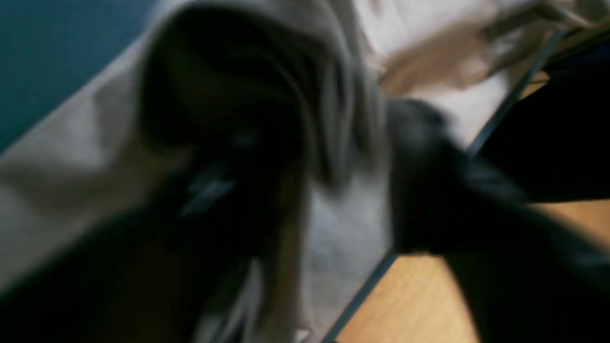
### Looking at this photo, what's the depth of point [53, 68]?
18 cm

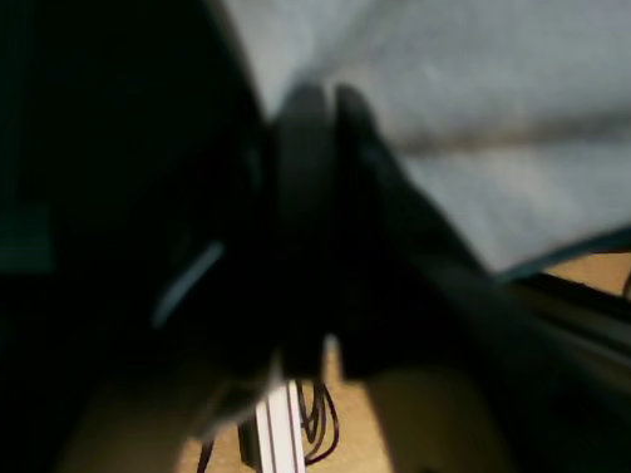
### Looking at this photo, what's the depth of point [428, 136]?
15 cm

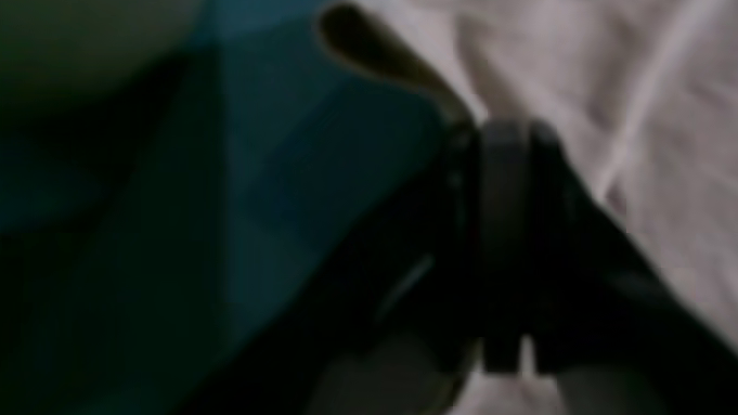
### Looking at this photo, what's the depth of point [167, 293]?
17 cm

